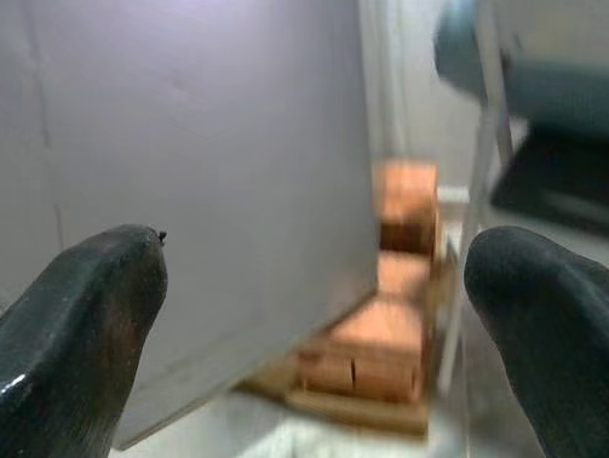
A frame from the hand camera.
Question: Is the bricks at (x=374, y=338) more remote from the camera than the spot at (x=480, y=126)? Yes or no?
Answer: yes

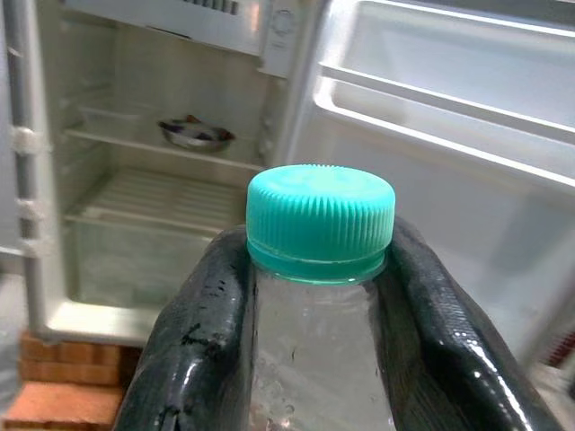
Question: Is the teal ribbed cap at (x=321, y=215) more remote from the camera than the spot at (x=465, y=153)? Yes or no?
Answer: no

